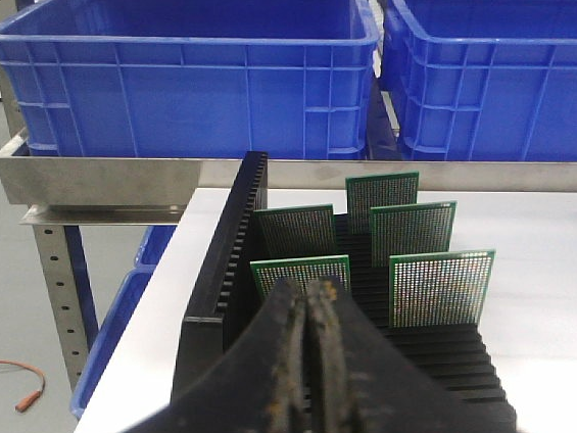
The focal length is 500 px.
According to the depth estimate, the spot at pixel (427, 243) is 15.3 inches from the camera.
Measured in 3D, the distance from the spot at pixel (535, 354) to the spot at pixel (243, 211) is 9.2 inches.
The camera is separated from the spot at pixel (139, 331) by 15.4 inches.
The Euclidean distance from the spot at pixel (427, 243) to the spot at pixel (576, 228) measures 9.5 inches.
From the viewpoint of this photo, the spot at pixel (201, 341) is 10.0 inches away.
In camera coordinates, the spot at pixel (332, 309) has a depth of 4.1 inches.
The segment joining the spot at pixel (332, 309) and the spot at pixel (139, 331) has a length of 12.6 inches.
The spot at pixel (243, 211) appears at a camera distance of 14.2 inches.
